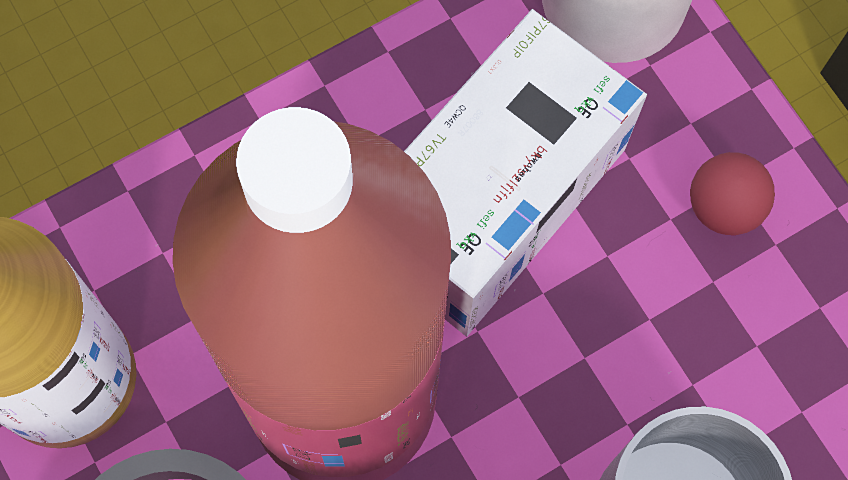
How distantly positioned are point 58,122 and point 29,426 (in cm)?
85.1

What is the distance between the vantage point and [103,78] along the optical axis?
142.7 cm

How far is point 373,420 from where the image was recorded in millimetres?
512

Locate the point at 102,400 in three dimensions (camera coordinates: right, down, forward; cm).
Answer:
(-14.2, 7.1, 62.7)

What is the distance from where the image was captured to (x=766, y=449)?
593 mm

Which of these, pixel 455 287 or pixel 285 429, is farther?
pixel 455 287

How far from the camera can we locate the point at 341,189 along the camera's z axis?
373 mm

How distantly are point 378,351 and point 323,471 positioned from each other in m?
0.186

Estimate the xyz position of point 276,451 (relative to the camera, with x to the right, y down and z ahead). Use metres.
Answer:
(-0.062, 0.089, 0.600)

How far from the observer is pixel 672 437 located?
2.126 feet

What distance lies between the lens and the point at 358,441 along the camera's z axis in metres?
0.541

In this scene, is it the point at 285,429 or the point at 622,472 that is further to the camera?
the point at 622,472

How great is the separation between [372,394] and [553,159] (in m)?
0.199

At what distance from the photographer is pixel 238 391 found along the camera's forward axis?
1.634ft

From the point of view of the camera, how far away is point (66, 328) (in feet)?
1.775

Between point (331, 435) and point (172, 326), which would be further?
point (172, 326)

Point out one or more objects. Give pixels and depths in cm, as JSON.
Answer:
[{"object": "box", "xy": [520, 156], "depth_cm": 63.3}, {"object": "ball", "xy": [732, 193], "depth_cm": 66.4}]

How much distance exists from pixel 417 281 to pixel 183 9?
1.077 m
